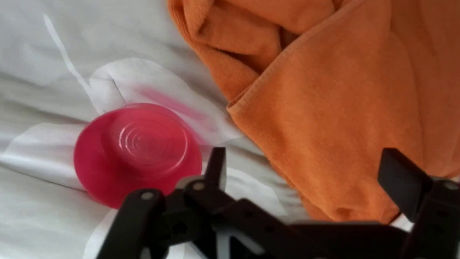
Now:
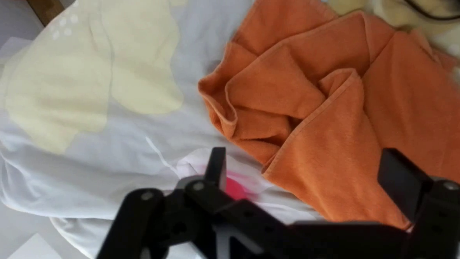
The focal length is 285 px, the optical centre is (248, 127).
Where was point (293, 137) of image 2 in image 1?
[284, 59]
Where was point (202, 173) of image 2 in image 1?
[132, 100]
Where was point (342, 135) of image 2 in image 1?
[361, 52]
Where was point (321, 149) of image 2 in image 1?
[325, 74]
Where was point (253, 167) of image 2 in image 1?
[215, 104]
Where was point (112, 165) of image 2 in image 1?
out of view
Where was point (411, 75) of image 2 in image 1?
[443, 0]
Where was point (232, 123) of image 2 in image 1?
out of view
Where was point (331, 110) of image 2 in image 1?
[344, 23]
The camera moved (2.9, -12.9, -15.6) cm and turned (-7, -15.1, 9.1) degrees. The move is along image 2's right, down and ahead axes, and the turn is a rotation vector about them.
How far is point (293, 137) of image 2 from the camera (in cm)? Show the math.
Same point in image 1: (284, 59)
Lens distortion: small
With the camera's turn undone = (284, 59) rotated by (7, 15.1, -9.1) degrees = (352, 3)
Disparity in y = 3 - 137 = -134 px
Pixels from centre = 3 - 127 = -124 px
Depth = (focal length × move down - pixels from centre × move ahead) / disparity = (285 × (-12.9) - (-124) × (-15.6)) / (-134) = (-3676.5 - 1934.4) / (-134) = -5610.9 / (-134) = 41.9 cm
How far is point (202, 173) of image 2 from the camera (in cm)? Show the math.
Same point in image 1: (132, 100)
Lens distortion: small
With the camera's turn undone = (132, 100) rotated by (7, 15.1, -9.1) degrees = (206, 79)
Disparity in y = 79 - 173 = -94 px
Pixels from centre = 79 - 127 = -48 px
Depth = (focal length × move down - pixels from centre × move ahead) / disparity = (285 × (-12.9) - (-48) × (-15.6)) / (-94) = (-3676.5 - 748.8) / (-94) = -4425.3 / (-94) = 47.1 cm
